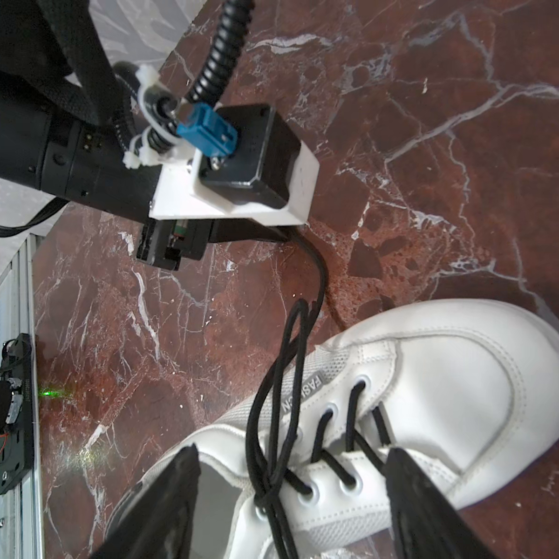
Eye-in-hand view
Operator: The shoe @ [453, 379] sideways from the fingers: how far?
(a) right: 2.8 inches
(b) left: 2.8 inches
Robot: a
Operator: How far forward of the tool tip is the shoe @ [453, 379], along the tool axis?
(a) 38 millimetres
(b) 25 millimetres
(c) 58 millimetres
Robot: a
